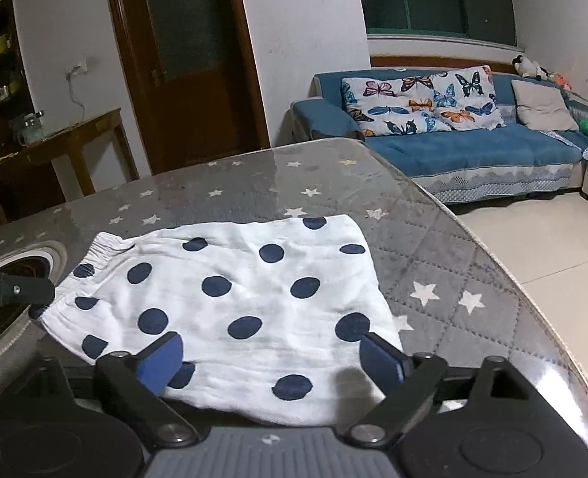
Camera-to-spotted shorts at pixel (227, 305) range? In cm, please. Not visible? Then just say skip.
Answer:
19.6
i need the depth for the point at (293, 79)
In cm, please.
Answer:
198.5
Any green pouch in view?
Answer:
No.
